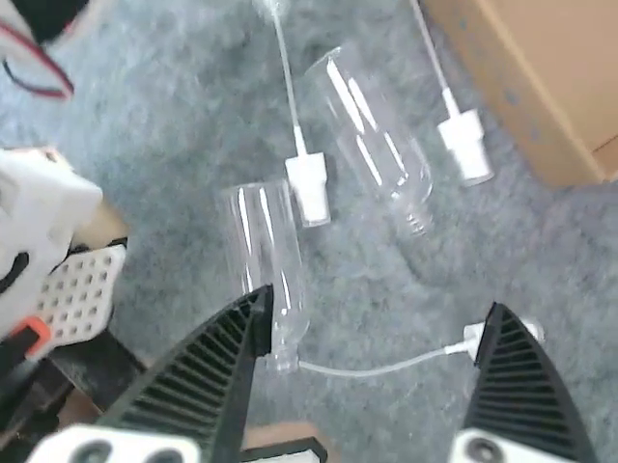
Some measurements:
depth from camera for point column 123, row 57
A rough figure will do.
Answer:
approx. 27 cm
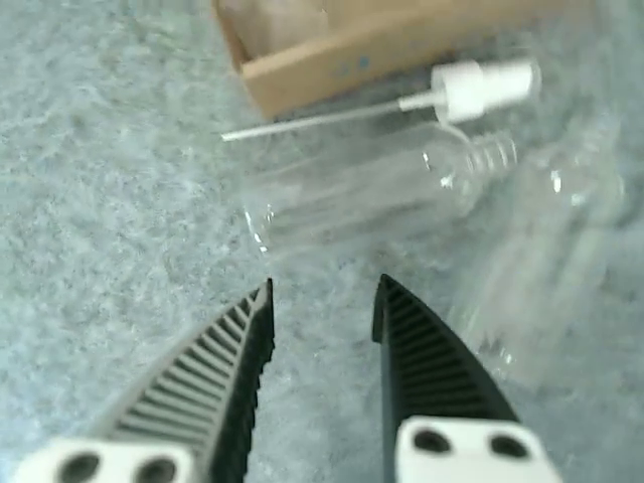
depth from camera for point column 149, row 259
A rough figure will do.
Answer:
approx. 21 cm
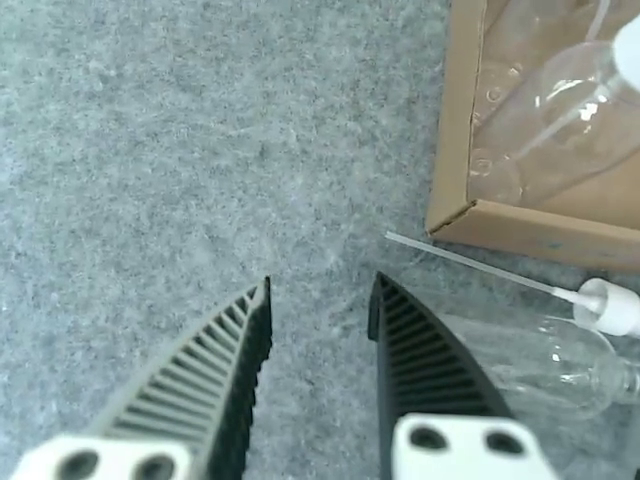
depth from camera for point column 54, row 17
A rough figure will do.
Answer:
approx. 22 cm
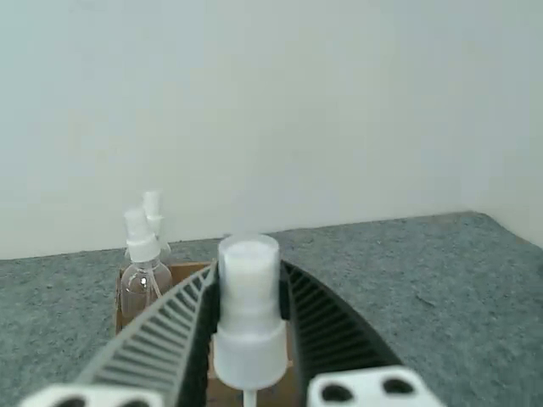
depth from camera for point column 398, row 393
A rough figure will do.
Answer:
approx. 7 cm
